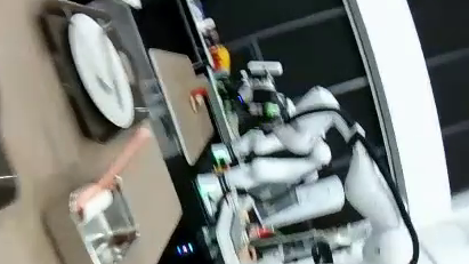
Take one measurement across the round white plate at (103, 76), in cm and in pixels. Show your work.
True size ~ 26.9 cm
Edge pixels: (76, 13), (125, 127)
Apparent size = sqrt((125 - 76)**2 + (127 - 13)**2) = 124 px
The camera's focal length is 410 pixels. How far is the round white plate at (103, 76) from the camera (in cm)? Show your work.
Depth = focal length * true size / apparent size = 410 * 26.9 / 124 = 88.9 cm
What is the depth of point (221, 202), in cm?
241.6
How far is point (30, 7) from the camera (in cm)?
64.5
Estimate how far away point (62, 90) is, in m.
0.69
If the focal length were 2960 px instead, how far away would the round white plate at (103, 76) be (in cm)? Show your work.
Depth = focal length * true size / apparent size = 2960 * 26.9 / 124 = 642.1 cm
